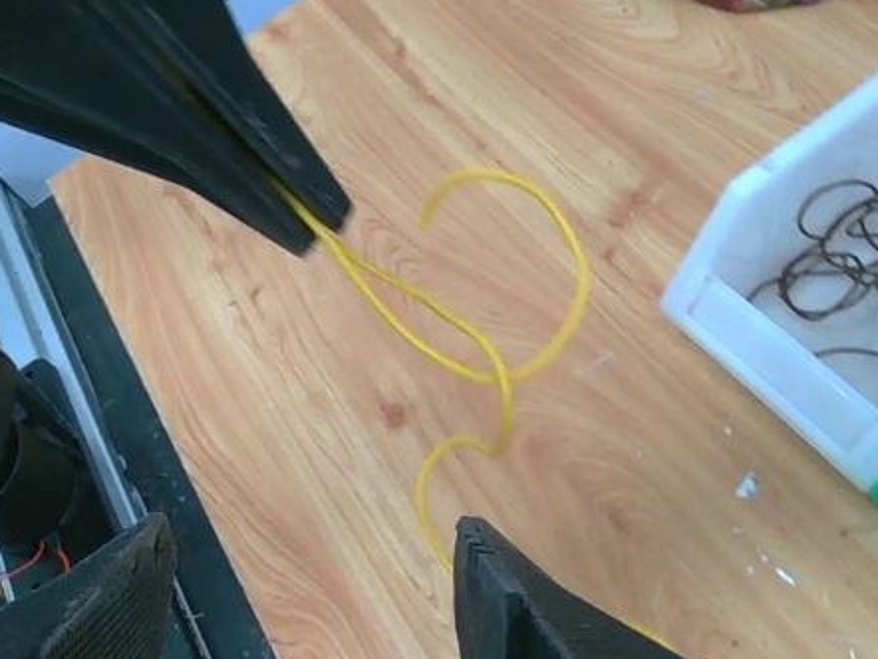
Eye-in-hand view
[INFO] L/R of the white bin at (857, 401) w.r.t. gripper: Right
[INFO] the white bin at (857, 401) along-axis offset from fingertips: 14.1 centimeters
